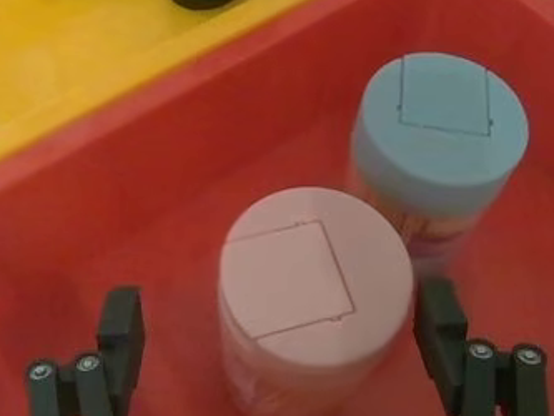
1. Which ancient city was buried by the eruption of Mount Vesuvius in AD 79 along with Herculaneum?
Pompeii was buried along with Herculaneum.
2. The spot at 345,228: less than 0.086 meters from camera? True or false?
false
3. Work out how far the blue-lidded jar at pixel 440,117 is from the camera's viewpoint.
about 0.19 meters
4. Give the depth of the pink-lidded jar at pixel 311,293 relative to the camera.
about 0.17 meters
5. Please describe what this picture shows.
Two round containers, one with a pale pink lid and one with a light blue lid, stand in a red bin with black gripper fingers on either side of the nearer one.
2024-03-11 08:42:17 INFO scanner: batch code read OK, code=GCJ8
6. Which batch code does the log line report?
GCJ8
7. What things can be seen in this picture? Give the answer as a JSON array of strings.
["container with a pink lid", "container with a blue lid", "red bin", "yellow surface", "black gripper fingers"]
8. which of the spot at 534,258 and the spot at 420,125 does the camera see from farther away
the spot at 534,258
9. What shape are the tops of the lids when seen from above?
Round
